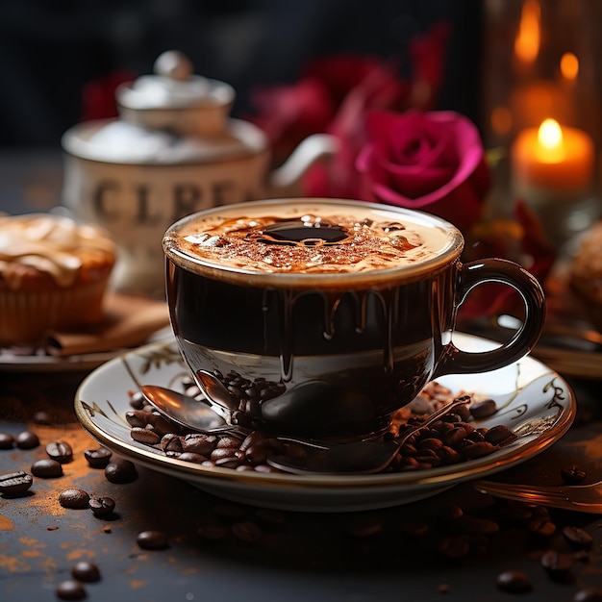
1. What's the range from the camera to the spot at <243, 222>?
524 mm
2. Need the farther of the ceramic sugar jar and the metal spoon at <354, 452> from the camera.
The ceramic sugar jar
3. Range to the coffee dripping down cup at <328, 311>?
465 mm
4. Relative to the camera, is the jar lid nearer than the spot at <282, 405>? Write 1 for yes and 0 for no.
0
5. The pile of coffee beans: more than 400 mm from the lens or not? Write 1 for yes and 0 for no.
1
